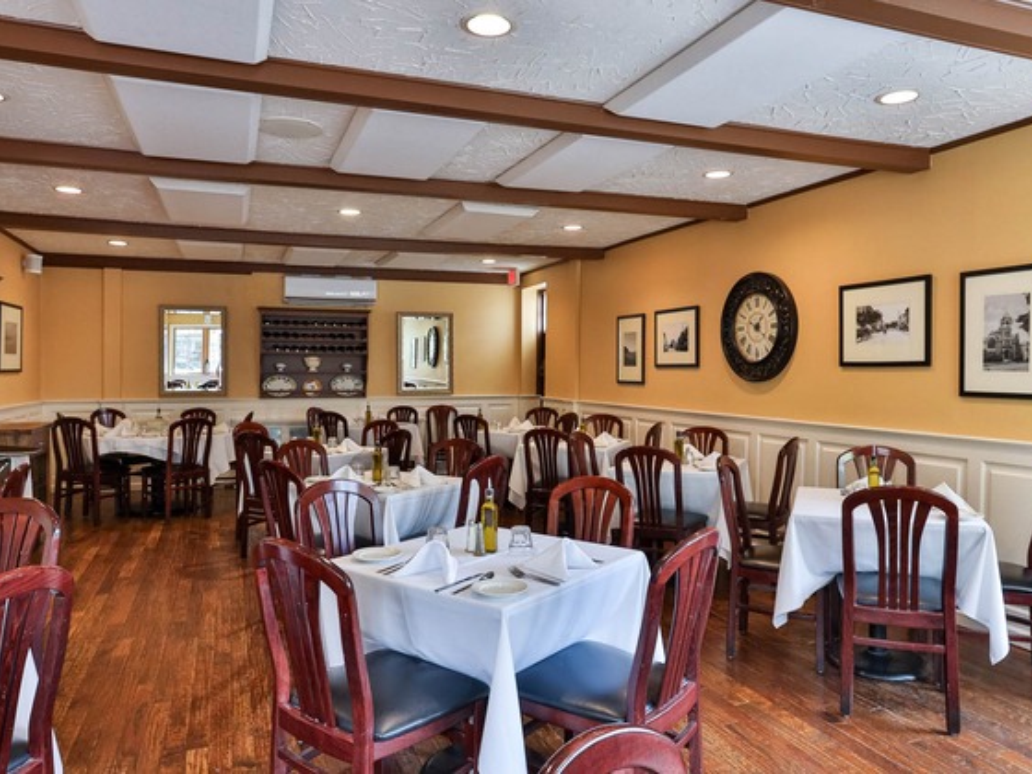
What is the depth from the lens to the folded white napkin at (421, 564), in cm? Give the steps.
Edges: (394, 572), (455, 579)
Physical size across the line of sight ≈ 19.7 cm
Apparent size = √((455 - 394)² + (579 - 572)²) = 61 px
Focal length ≈ 770 px
Distance from the camera = focal length · physical size / apparent size = 770 · 19.7 / 61 = 248.7 cm
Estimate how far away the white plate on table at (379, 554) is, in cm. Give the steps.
Edges: (350, 555), (399, 555)
Physical size across the line of sight ≈ 17.0 cm
Apparent size = 399 - 350 = 49 px
Distance from the camera = focal length · physical size / apparent size = 770 · 17.0 / 49 = 267.1 cm
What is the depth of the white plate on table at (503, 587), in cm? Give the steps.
Edges: (471, 587), (528, 587)
Physical size across the line of sight ≈ 16.6 cm
Apparent size = 528 - 471 = 57 px
Distance from the camera = focal length · physical size / apparent size = 770 · 16.6 / 57 = 224.2 cm
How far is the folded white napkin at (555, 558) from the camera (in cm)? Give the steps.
Edges: (522, 567), (597, 563)
Physical size across the line of sight ≈ 24.4 cm
Apparent size = √((597 - 522)² + (567 - 563)²) = 75 px
Distance from the camera = focal length · physical size / apparent size = 770 · 24.4 / 75 = 250.5 cm
